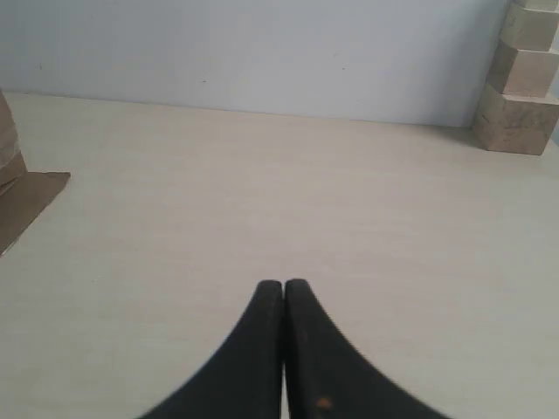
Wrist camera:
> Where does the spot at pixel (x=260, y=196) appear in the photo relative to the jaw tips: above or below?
In the photo, the spot at pixel (x=260, y=196) is above the jaw tips.
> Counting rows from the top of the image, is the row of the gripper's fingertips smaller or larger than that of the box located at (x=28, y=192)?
The row number is larger for the gripper's fingertips.
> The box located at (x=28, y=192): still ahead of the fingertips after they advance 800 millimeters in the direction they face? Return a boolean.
False
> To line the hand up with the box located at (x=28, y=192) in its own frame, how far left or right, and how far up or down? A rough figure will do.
Go 0.25 meters left and 0.08 meters down.
